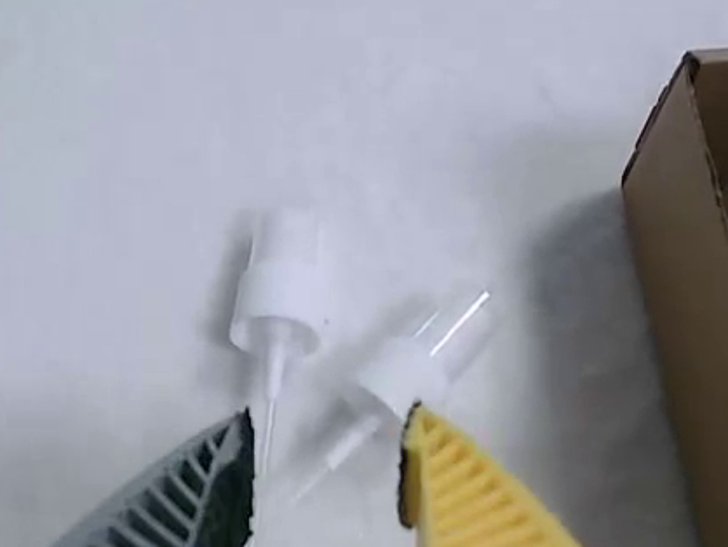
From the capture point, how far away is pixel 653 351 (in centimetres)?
22.1

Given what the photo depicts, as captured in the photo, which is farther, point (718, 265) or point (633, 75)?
point (633, 75)

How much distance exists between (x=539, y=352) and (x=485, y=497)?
0.348 feet

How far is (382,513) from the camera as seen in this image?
0.666 feet

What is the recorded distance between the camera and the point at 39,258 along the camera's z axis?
0.236m

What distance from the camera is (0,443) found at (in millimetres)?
210

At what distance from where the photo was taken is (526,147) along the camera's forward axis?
0.252m

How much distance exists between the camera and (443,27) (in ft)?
0.920

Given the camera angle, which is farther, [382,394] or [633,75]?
[633,75]

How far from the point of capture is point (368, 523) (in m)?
0.202

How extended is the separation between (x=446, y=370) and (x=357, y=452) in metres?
0.036

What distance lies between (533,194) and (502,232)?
0.018 meters

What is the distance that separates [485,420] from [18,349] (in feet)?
0.439

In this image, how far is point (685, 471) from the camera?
0.681 ft

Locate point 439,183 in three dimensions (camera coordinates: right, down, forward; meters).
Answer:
(0.023, -0.027, 0.244)

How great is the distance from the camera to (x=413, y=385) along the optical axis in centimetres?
18.8

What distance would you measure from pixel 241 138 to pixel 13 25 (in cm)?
10.8

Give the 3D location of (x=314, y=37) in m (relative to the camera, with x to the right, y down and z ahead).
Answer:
(-0.018, -0.082, 0.280)

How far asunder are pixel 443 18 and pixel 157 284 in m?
0.138

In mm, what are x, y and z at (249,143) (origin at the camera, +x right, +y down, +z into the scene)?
(-37, -42, 254)
